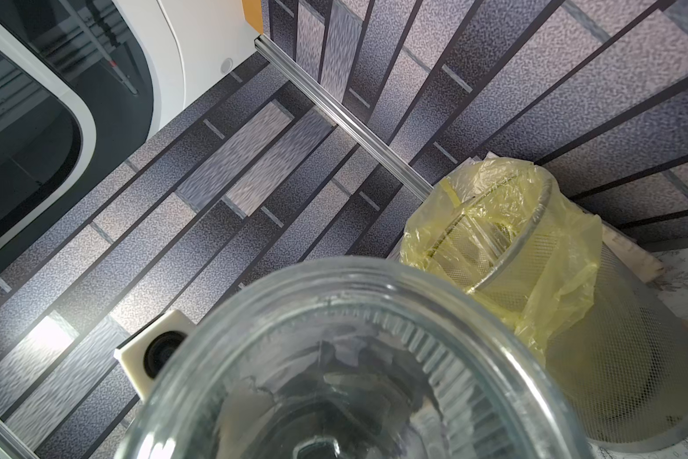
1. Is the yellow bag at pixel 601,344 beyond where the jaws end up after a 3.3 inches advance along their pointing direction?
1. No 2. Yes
2
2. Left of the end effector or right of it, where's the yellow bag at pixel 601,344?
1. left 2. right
2
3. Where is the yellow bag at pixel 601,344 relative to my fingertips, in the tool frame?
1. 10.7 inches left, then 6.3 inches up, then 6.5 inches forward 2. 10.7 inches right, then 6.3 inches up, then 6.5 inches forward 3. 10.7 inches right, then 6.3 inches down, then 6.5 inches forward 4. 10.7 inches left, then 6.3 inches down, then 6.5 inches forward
3
